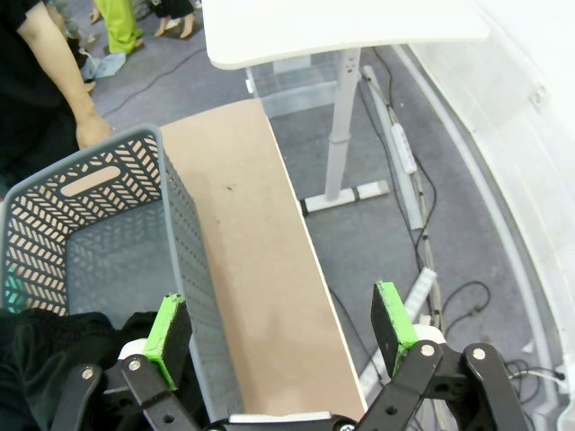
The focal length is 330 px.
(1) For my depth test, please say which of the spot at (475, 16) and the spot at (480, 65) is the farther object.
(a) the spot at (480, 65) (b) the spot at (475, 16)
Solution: a
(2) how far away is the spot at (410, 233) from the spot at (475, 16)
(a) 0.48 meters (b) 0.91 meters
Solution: b
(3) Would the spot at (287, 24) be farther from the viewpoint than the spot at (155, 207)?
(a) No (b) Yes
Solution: b
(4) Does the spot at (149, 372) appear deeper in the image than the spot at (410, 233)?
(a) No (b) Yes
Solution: a
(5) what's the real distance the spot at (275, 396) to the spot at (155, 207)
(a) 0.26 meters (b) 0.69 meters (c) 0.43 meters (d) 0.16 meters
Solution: a
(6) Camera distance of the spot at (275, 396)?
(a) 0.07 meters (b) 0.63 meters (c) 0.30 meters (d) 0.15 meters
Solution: c
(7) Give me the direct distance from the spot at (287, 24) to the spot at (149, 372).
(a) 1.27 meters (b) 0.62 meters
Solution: b
